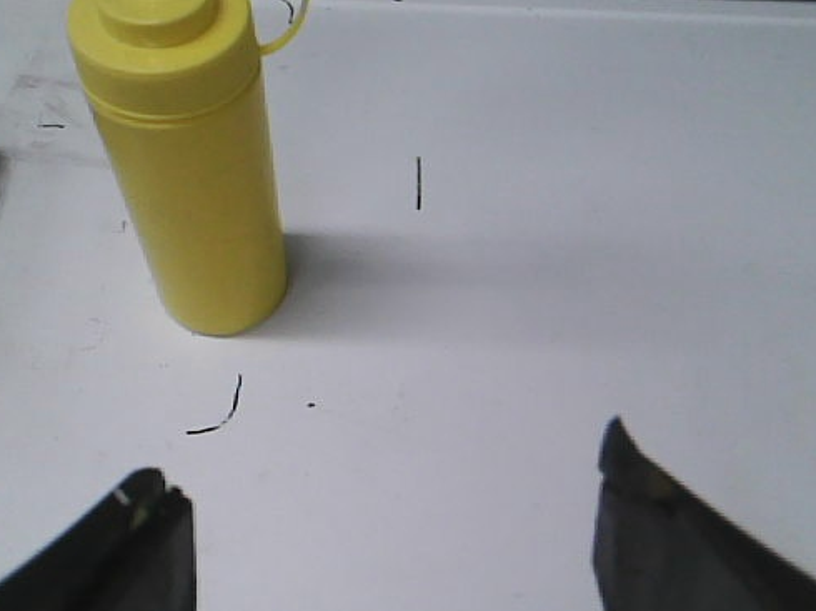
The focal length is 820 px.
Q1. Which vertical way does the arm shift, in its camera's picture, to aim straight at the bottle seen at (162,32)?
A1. up

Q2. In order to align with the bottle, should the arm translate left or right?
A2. left

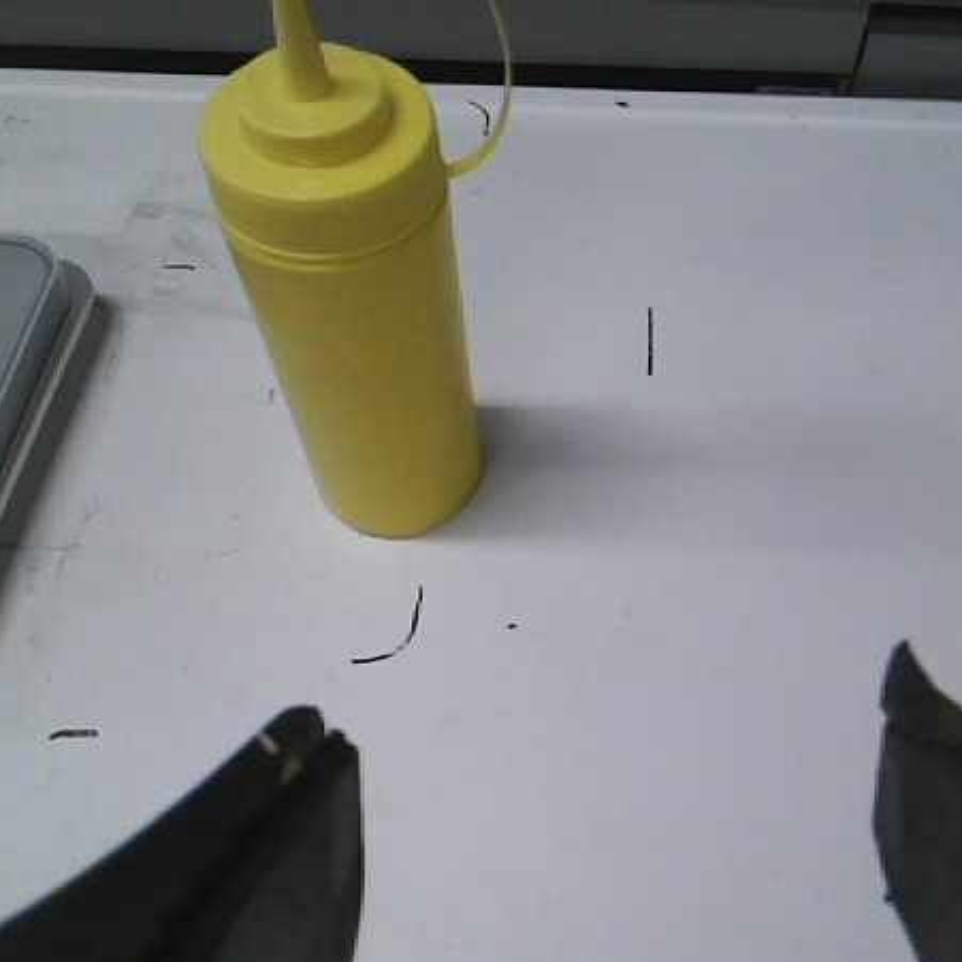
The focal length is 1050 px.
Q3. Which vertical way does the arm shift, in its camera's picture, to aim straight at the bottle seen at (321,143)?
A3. up

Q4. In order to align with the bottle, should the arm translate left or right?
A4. left

